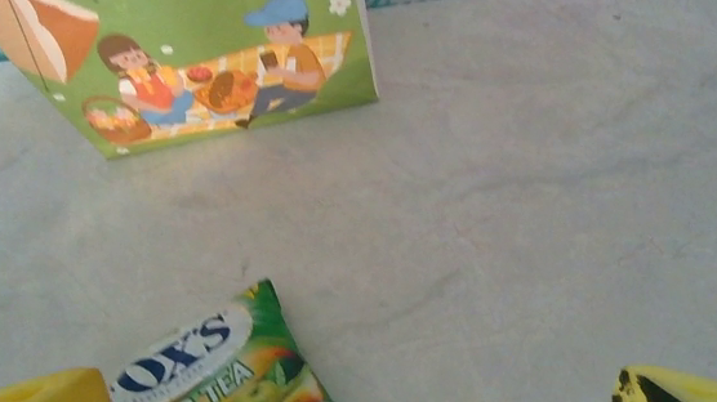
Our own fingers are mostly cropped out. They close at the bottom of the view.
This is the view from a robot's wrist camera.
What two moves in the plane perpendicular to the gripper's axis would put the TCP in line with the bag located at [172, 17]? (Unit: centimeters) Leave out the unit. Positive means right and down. -10.1, -4.2
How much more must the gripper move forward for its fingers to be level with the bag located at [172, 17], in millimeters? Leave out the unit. 225
